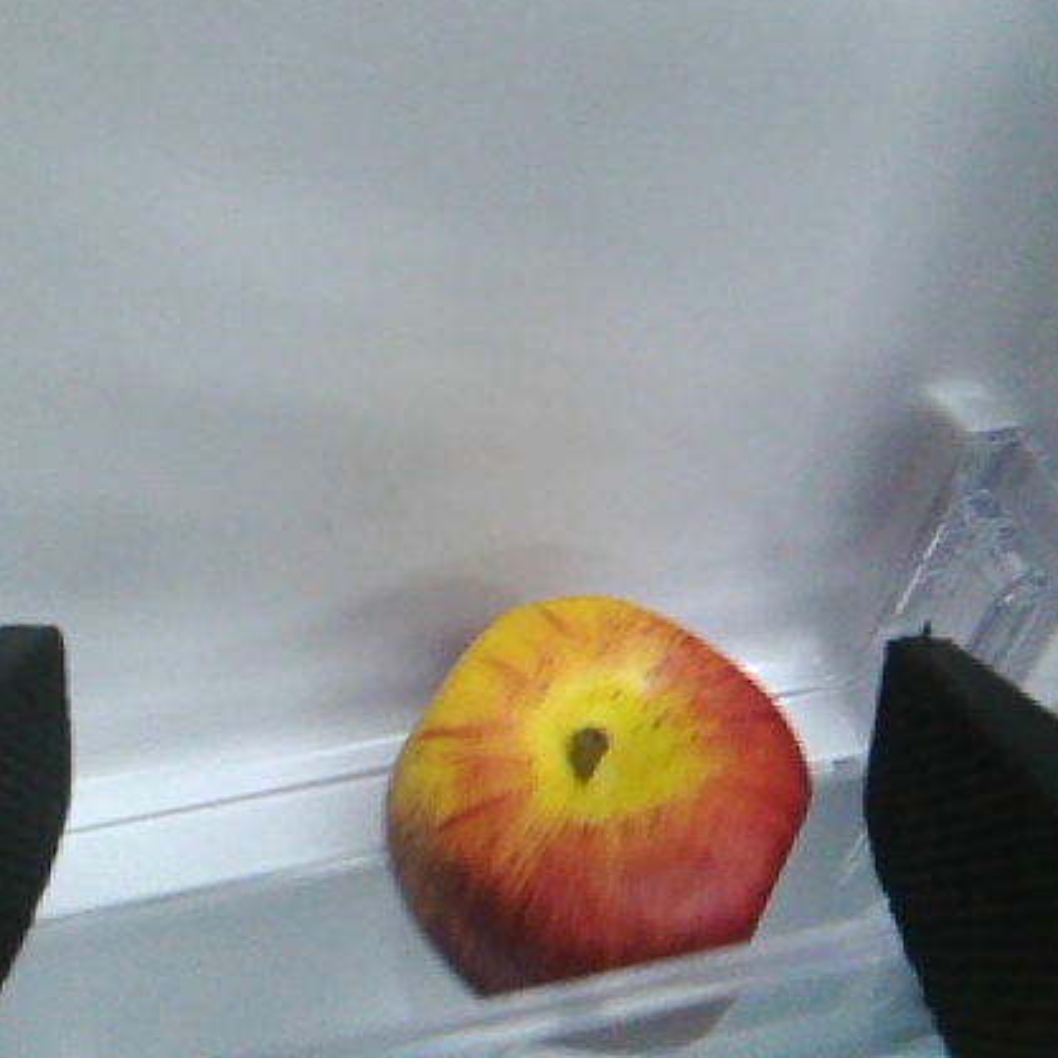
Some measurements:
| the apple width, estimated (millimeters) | 70 |
